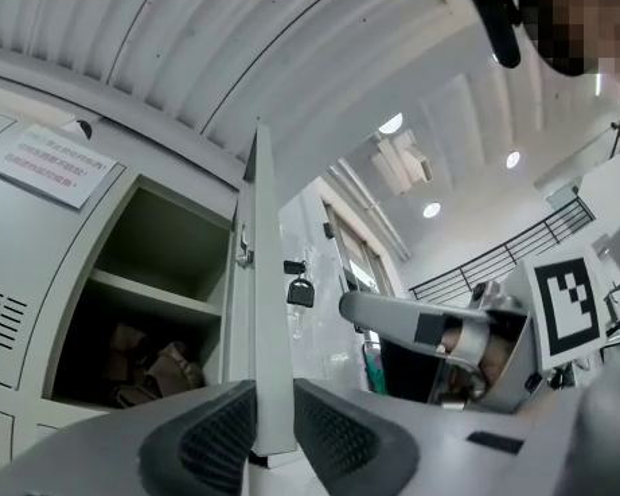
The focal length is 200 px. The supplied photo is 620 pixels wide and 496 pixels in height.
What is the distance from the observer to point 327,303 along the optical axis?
684mm

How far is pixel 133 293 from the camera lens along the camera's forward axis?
265mm

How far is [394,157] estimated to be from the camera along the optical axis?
4.012 meters

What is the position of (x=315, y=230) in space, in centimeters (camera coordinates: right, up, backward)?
(5.7, 18.3, -214.4)

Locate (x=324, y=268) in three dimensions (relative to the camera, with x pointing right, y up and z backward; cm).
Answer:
(5.9, -7.8, -80.4)

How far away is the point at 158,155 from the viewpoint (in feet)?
3.188

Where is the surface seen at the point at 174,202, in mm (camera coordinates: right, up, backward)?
(-297, 113, -394)

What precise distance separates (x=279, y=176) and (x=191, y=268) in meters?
0.932

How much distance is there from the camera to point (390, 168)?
4.167m

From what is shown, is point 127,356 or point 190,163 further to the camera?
point 190,163

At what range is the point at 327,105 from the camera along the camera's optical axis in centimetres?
118.9

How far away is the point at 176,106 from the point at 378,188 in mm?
4168

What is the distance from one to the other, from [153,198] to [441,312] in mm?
515

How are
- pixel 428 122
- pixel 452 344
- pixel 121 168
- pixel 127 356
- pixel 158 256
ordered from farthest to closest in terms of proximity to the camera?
pixel 428 122 > pixel 158 256 > pixel 121 168 > pixel 127 356 > pixel 452 344

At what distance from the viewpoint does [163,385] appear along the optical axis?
22.5 centimetres

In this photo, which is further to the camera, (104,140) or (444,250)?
(444,250)

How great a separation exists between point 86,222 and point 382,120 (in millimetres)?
1384

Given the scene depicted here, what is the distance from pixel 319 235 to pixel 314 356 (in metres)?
1.716

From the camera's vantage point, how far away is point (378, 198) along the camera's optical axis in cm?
466.9

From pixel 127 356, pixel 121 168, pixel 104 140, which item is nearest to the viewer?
pixel 127 356

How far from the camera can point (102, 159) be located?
265 mm

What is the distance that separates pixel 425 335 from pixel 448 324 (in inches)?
0.60

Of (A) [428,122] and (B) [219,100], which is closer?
(B) [219,100]
